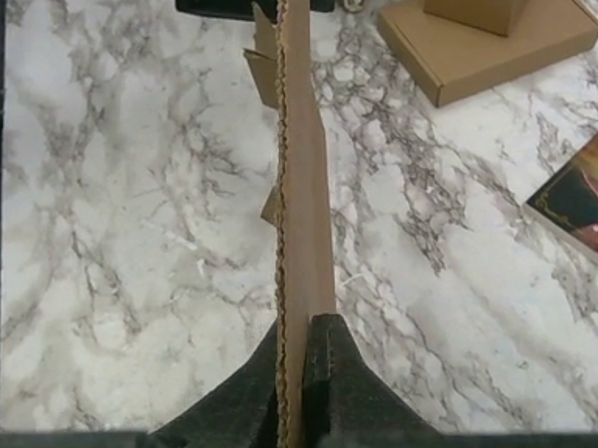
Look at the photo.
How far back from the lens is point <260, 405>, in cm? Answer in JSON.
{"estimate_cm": 8.9}
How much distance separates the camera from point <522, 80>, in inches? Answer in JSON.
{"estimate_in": 25.3}
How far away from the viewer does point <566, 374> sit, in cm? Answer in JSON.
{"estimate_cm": 47.4}
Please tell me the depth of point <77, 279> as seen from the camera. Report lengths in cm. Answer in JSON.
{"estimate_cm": 55.3}
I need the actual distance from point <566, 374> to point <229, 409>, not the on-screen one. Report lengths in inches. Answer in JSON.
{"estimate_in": 18.0}
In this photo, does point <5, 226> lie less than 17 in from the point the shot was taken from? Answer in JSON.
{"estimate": false}
